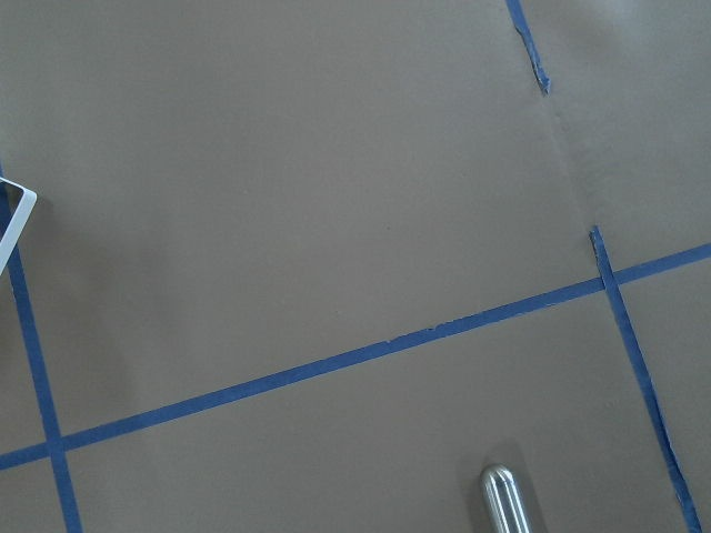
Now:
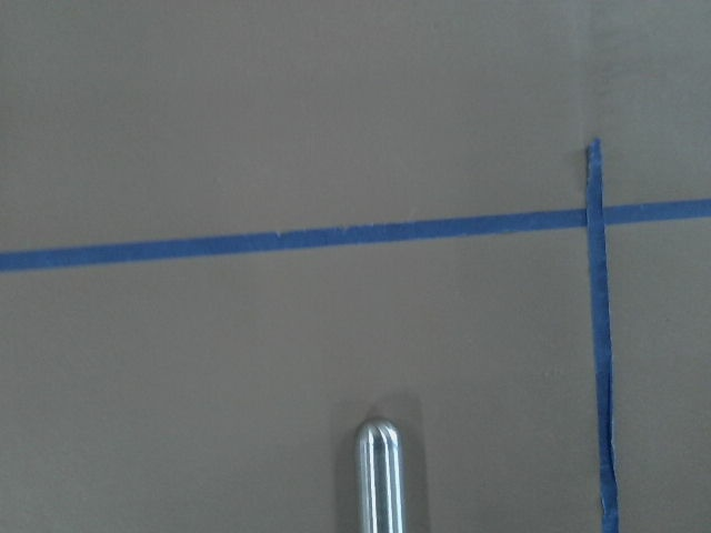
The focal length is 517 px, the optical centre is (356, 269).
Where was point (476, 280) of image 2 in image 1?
[536, 345]
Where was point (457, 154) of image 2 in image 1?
[499, 259]
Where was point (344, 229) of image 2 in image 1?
[433, 328]
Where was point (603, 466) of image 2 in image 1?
[670, 468]
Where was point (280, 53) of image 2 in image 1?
[363, 218]
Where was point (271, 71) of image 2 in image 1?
[359, 231]
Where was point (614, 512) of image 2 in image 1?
[689, 503]
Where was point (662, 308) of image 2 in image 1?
[677, 336]
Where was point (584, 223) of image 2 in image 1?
[603, 287]
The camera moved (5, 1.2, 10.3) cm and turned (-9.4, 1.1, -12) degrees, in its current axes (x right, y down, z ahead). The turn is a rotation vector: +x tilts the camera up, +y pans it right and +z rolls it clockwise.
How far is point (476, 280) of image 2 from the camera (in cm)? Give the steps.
In image 1: (536, 345)
Lens distortion: small
Without the rotation = (536, 345) rotated by (9.4, -1.1, 12) degrees = (512, 294)
Parallax in x = 512 - 476 = 36 px
Pixels from centre = 512 - 356 = 156 px
Depth = (focal length * move right - pixels from centre * move ahead) / parallax = (517 * 5 - 156 * 10.3) / 36 = (2585 - 1606.8) / 36 = 978.2 / 36 = 27.2 cm
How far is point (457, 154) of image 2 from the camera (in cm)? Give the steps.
In image 1: (499, 259)
Lens distortion: small
Without the rotation = (499, 259) rotated by (9.4, -1.1, 12) degrees = (498, 203)
Parallax in y = 203 - 154 = 49 px
Pixels from centre = 203 - 269 = -66 px
Depth = (focal length * move down - pixels from centre * move ahead) / parallax = (517 * 1.2 - (-66) * 10.3) / 49 = (620.4 - (-679.8)) / 49 = 1300.2 / 49 = 26.5 cm
